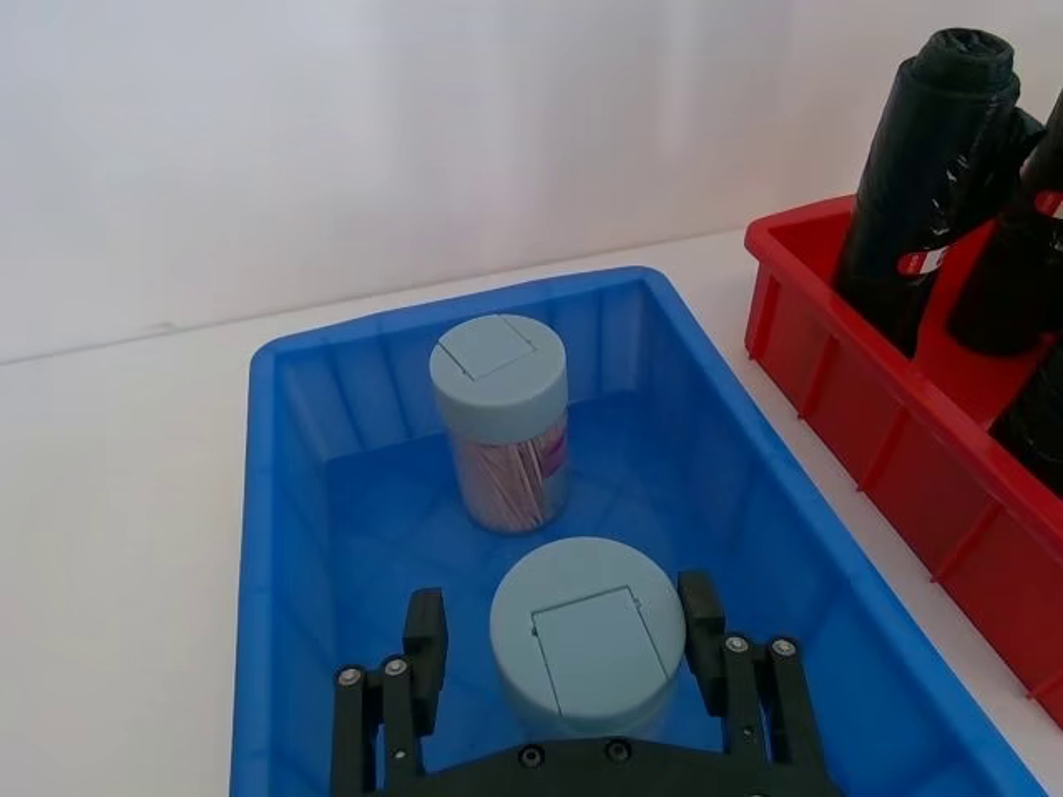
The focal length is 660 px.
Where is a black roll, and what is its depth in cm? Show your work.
Pixel: (954, 140)
Edge pixels: (869, 156), (990, 215)
Apparent span = sqrt((990 - 869)^2 + (215 - 156)^2) = 135 px
True span: about 4.8 cm
Distance from the camera = focal length * true span / apparent span = 660 * 4.8 / 135 = 23.5 cm
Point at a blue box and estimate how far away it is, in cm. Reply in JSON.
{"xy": [356, 522], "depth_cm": 27.8}
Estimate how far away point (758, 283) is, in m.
0.325
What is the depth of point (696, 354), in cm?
25.0
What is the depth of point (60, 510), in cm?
29.4
